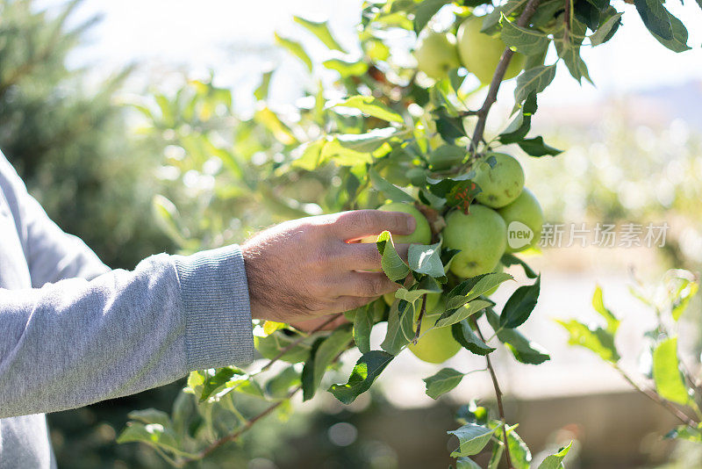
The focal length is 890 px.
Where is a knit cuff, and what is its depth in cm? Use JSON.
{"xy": [215, 308], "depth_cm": 76.9}
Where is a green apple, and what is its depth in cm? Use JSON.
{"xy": [475, 240], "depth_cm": 78.6}
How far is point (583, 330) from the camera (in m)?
0.955
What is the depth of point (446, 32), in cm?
93.9
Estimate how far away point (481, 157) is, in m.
0.822
